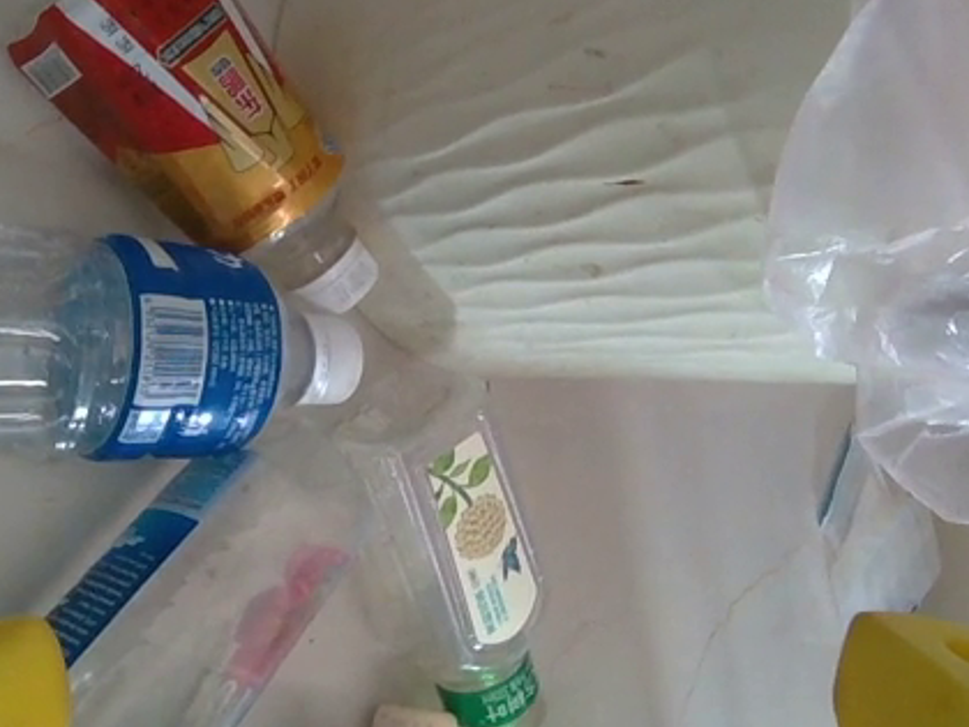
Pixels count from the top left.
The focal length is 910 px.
If a scanner moves across this frame left to right, which of the blue label at <206, 308> or the flower-printed label at <497, 585> gets scanned earlier?
A) the flower-printed label
B) the blue label
B

Coming at the blue label at <206, 308> from the same side as the flower-printed label at <497, 585>: is that the left or right in the camera image?
A) left
B) right
B

